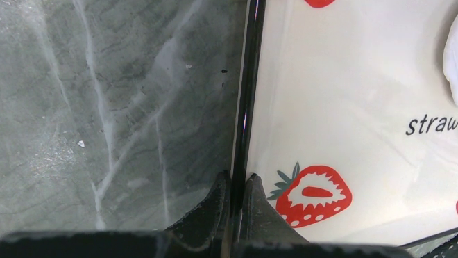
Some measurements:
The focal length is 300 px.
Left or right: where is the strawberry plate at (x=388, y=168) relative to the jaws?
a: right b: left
a
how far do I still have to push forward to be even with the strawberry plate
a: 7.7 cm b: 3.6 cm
b
